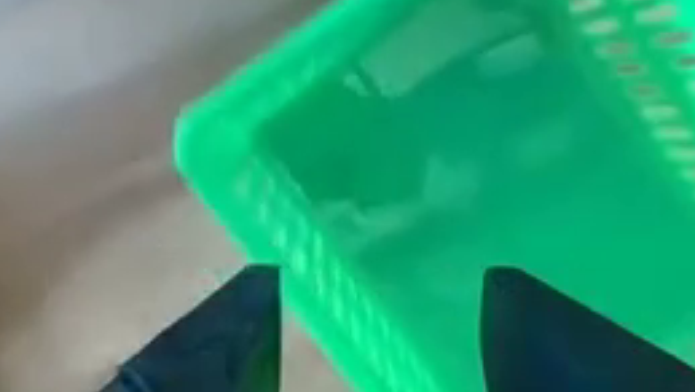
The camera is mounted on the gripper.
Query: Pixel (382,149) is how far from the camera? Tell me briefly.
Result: From where the picture was taken, pixel (382,149) is about 9.0 inches away.
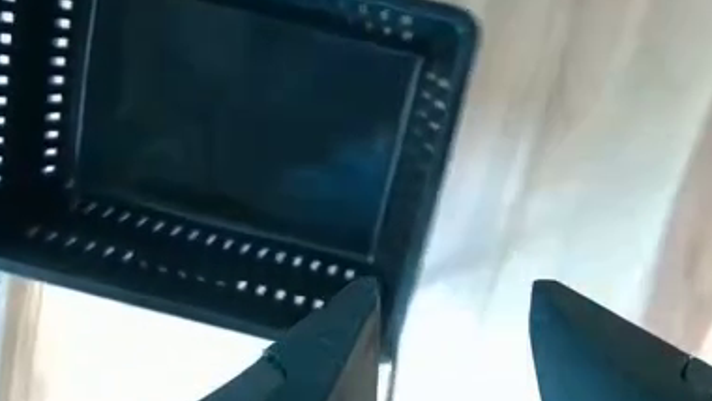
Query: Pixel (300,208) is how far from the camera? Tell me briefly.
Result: From where the picture was taken, pixel (300,208) is about 10.6 inches away.
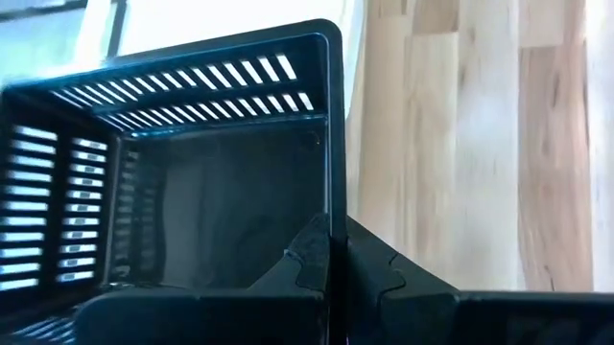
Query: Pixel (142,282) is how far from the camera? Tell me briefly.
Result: From where the picture was taken, pixel (142,282) is about 7.5 inches away.
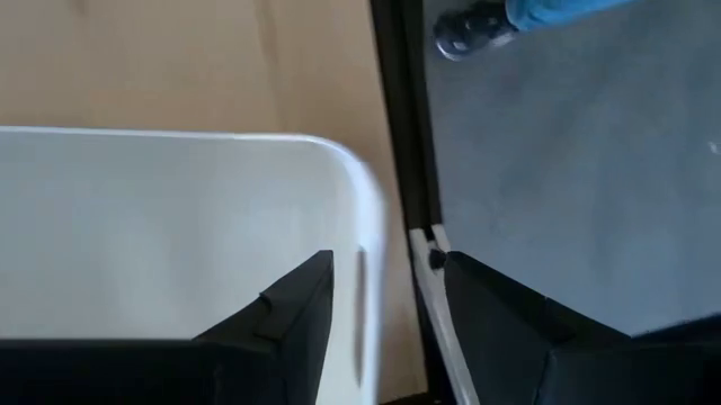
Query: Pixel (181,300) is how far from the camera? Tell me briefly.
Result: From where the picture was taken, pixel (181,300) is about 7.6 inches away.
